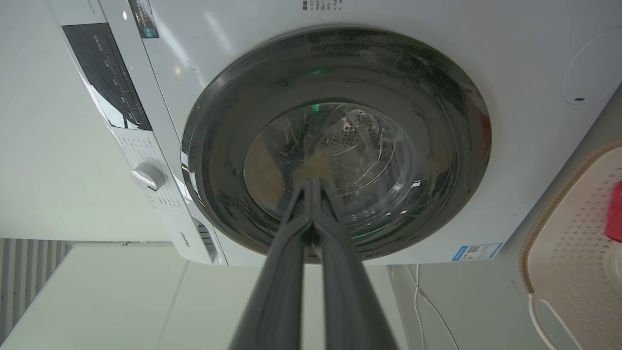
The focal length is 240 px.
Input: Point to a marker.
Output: no marker in this image
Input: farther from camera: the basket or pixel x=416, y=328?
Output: pixel x=416, y=328
